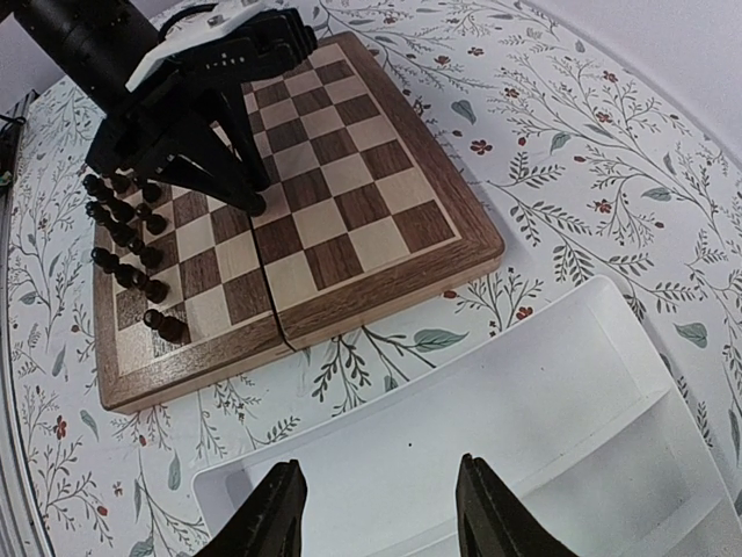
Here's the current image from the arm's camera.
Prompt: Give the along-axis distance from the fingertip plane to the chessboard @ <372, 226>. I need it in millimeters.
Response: 174 millimeters

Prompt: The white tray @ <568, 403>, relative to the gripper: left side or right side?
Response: right

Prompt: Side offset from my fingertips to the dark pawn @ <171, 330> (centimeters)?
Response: 12.6 centimeters left

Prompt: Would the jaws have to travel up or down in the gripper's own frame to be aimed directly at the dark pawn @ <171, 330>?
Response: down

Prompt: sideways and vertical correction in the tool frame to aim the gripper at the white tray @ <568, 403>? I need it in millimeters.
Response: 115 millimeters right, then 69 millimeters down

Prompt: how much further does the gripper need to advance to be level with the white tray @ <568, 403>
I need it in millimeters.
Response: 93 millimeters

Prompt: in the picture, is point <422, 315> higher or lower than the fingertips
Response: higher

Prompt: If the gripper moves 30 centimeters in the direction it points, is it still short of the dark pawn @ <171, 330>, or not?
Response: no

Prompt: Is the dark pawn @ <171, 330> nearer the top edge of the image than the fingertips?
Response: yes

